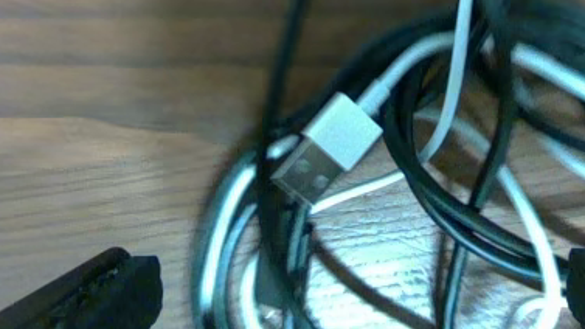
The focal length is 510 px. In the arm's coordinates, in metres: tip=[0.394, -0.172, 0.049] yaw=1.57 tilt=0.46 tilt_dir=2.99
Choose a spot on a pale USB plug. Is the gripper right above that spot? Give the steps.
Pale USB plug: pixel (342, 132)
Where the gripper would land: (348, 213)
Offset right in the picture ≈ -0.003 m
Offset up in the picture ≈ 0.025 m
Picture right, in the arm's axes = (cos(yaw), sin(yaw)) = (cos(1.57), sin(1.57)) = (0.001, 1.000)
Picture up, in the arm's axes = (-sin(yaw), cos(yaw)) = (-1.000, 0.001)
Move = offset right × picture right + offset up × picture up = -0.003 × (0.001, 1.000) + 0.025 × (-1.000, 0.001) = (-0.025, -0.003) m
Target = tip + move = (0.394, -0.172) + (-0.025, -0.003) = (0.369, -0.175) m
Length of the move = √((-0.025)² + (-0.003)²) = 0.025 m
Lined up (within 0.02 m)? 0.025 ≥ 0.02, so no
